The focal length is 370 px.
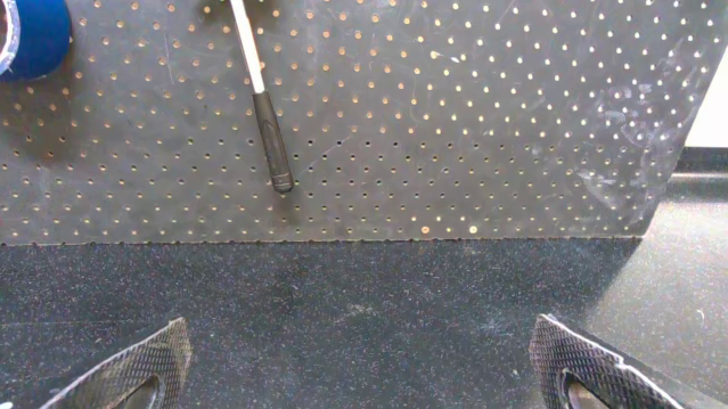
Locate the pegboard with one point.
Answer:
(513, 124)

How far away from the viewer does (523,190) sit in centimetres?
38.4

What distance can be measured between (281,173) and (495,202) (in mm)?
217

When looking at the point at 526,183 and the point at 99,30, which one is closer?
the point at 99,30

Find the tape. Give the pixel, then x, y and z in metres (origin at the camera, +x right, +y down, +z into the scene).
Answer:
(26,32), at (-0.219, -0.112, 0.241)

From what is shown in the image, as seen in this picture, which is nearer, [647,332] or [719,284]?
[647,332]

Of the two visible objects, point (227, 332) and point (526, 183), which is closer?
point (227, 332)

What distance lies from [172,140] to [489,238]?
1.071 feet

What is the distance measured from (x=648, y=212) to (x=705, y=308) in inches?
4.58

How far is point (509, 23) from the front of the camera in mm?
312

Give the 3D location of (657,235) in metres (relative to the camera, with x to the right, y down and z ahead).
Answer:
(0.345, 0.036, 0.436)

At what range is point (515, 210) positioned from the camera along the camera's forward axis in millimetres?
393

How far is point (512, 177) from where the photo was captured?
37.5 centimetres

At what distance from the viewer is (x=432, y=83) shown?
32.6 centimetres

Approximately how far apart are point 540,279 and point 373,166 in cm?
19.2

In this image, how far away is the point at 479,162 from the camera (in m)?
0.364

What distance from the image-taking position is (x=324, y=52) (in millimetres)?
305

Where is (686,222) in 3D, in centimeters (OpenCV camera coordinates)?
(40.5, 2.3, 46.7)

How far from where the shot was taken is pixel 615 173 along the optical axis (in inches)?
15.29
